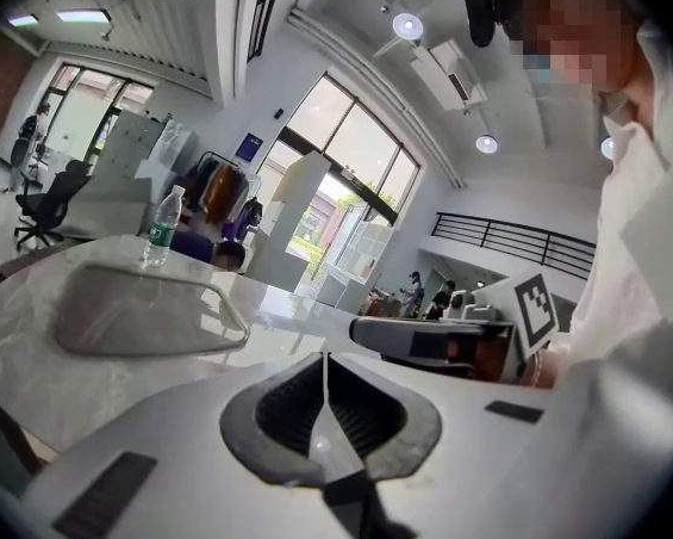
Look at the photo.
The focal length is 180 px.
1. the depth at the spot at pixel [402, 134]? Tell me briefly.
Maybe 377 cm.
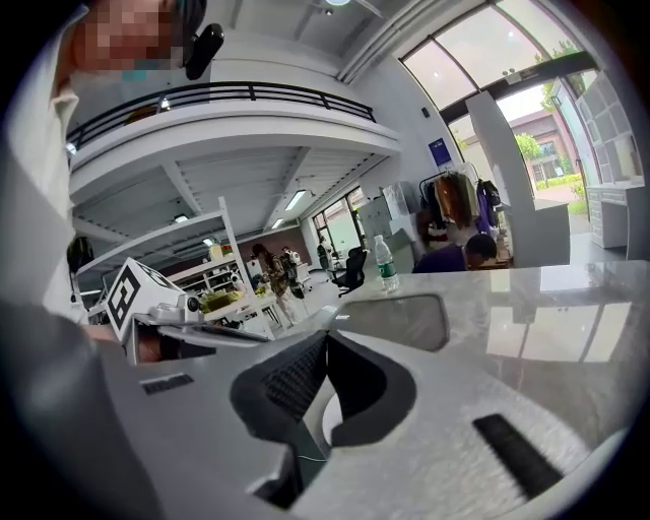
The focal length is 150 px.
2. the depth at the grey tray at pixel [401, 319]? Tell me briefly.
Maybe 39 cm.
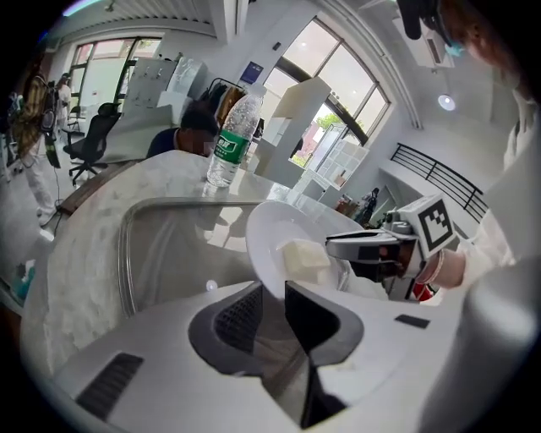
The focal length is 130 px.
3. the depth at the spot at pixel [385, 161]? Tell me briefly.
Maybe 348 cm.
